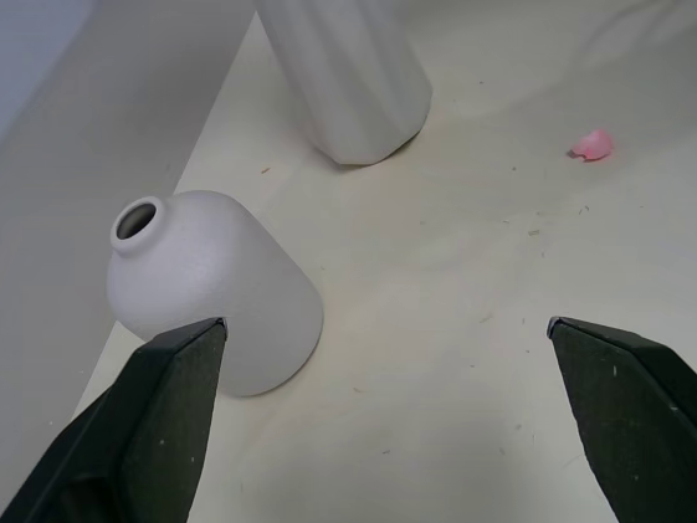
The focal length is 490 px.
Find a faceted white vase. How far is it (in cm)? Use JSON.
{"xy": [193, 260], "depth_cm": 18.9}
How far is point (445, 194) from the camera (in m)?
0.264
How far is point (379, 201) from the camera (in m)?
0.283
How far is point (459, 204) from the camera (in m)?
0.257
